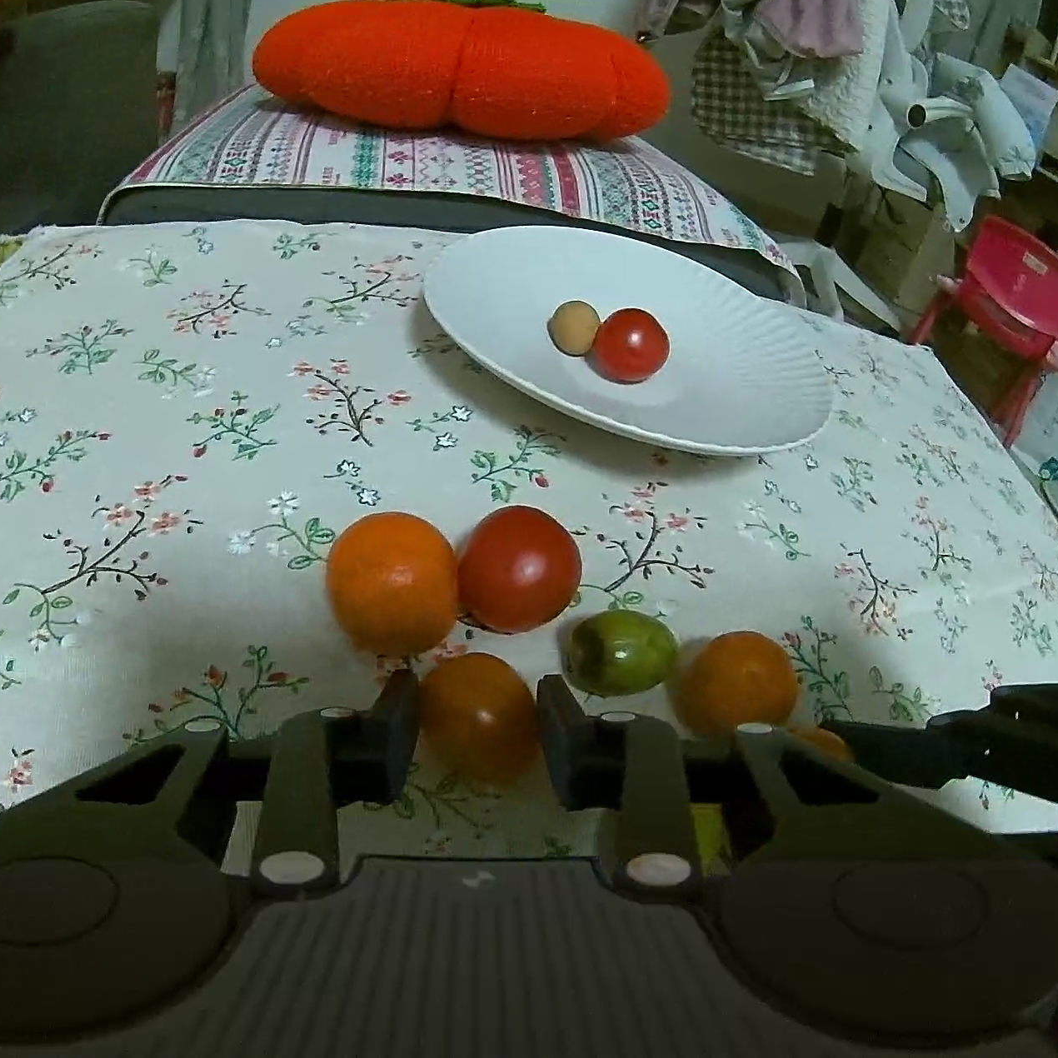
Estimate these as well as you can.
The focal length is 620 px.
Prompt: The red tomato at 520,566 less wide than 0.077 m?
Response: yes

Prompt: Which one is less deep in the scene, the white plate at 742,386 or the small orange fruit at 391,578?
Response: the small orange fruit

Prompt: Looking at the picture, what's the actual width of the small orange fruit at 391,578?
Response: 0.038 m

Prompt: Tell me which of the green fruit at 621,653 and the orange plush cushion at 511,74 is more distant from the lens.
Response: the orange plush cushion

